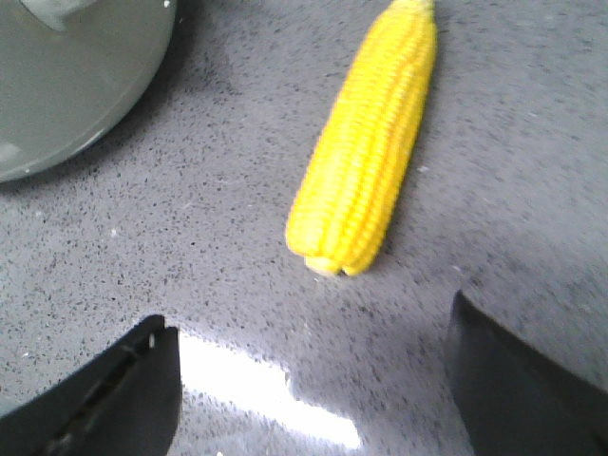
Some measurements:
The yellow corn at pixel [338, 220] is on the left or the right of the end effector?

right

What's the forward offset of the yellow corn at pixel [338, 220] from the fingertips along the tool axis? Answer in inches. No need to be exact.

5

